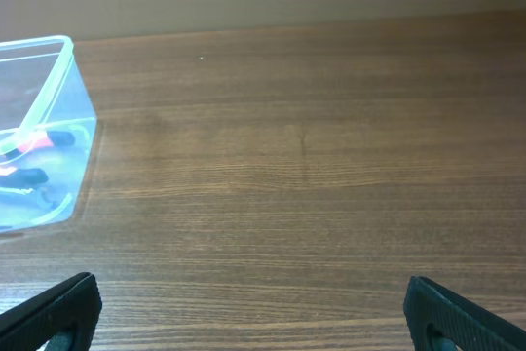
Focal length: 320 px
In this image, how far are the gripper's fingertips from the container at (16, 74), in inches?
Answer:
15.1 inches.
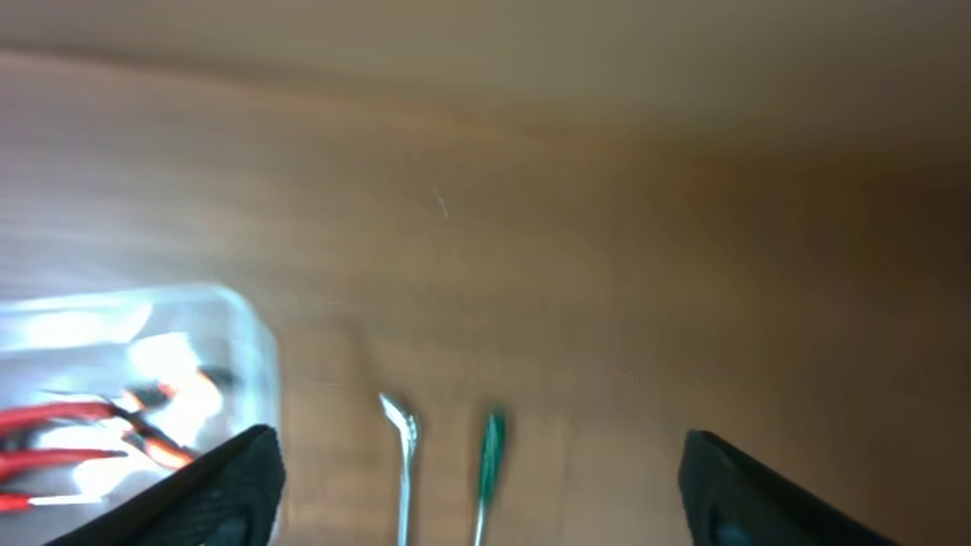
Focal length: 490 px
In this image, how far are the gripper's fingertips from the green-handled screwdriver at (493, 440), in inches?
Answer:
12.5 inches.
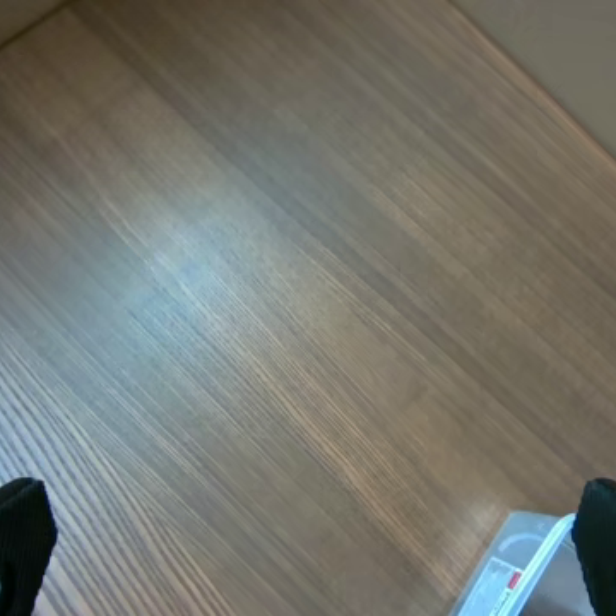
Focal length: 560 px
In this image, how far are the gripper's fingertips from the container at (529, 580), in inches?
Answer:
12.1 inches.
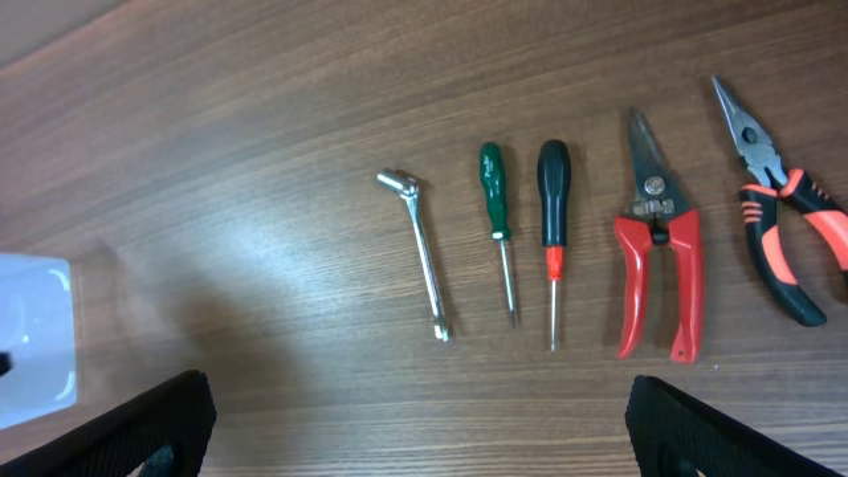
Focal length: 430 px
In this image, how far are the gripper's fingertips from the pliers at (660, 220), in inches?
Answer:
9.9 inches.
